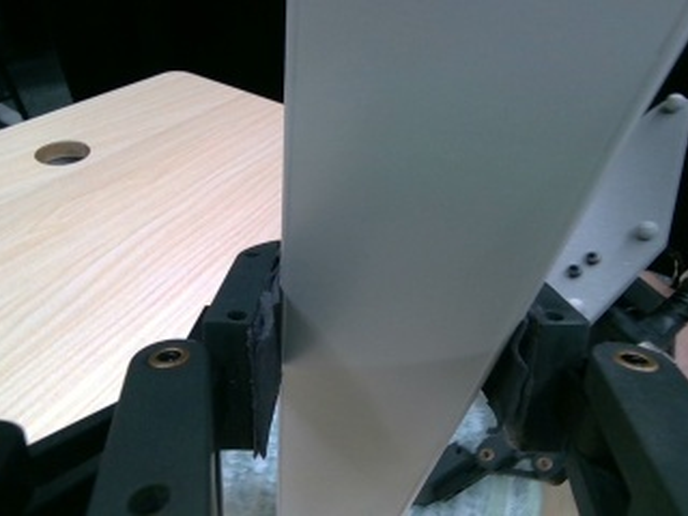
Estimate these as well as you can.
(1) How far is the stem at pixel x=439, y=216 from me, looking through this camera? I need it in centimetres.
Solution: About 7.0 centimetres
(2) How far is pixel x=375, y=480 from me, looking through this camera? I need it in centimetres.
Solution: About 13.4 centimetres
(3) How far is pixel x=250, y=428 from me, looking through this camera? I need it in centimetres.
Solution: About 7.9 centimetres
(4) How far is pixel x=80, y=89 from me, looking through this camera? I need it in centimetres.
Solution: About 117.0 centimetres
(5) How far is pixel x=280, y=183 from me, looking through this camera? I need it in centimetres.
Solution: About 45.7 centimetres
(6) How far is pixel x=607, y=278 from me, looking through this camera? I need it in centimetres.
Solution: About 15.0 centimetres
